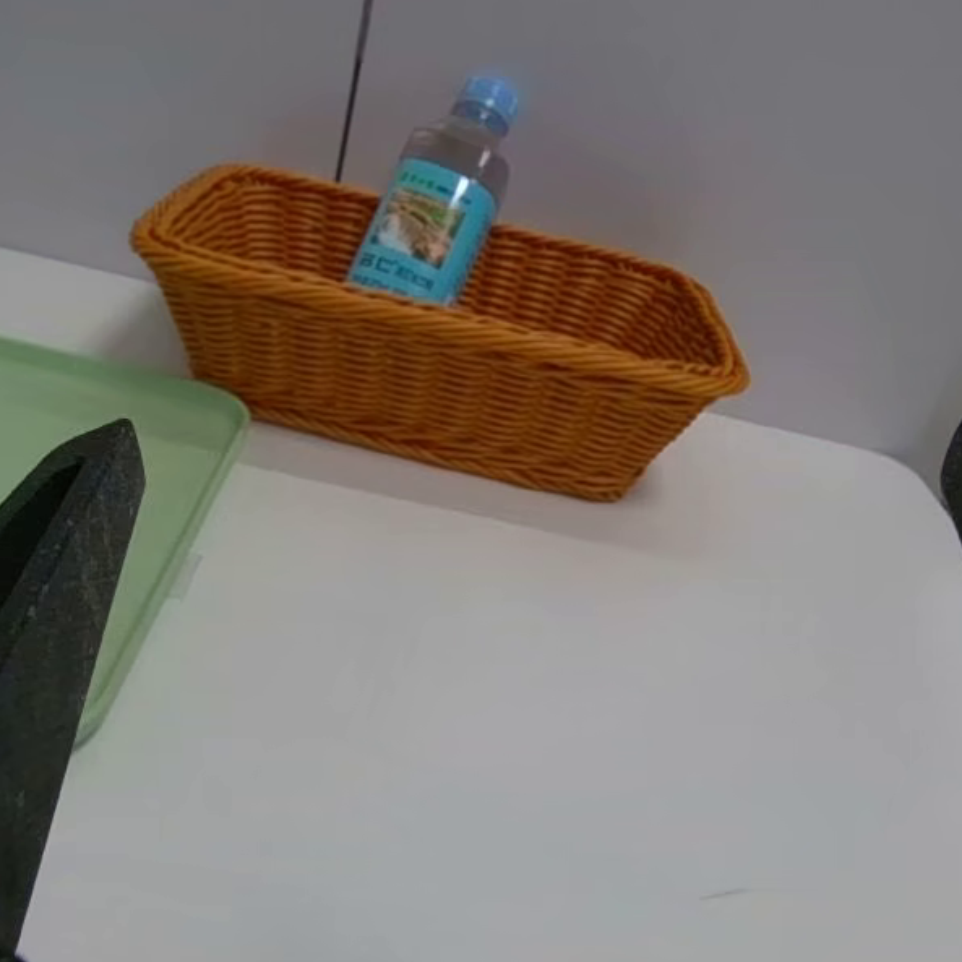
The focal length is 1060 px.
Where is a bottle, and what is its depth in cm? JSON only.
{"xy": [435, 213], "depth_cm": 54.4}
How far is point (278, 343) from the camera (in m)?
0.488
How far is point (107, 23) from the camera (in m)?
0.596
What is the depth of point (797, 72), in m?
0.587
